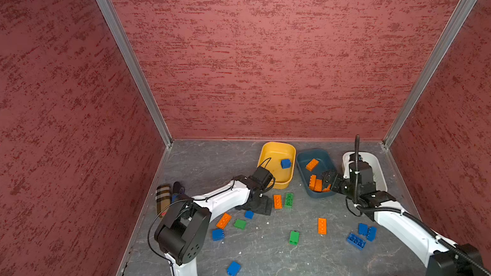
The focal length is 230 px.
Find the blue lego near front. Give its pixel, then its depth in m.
(233, 267), 0.833 m
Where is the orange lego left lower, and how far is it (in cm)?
(224, 221), 93.9 cm
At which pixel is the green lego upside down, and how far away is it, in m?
(289, 196), 1.003 m
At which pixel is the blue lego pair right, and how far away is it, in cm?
(370, 232), 89.7 cm
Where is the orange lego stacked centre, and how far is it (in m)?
(313, 177), 1.048 m
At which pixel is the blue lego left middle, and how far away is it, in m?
(218, 234), 0.889 m
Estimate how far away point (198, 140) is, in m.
1.24
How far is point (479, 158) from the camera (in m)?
0.74
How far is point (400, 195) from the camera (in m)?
1.06
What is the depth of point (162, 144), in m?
1.25
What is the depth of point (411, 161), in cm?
108.5
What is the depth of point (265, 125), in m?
1.19
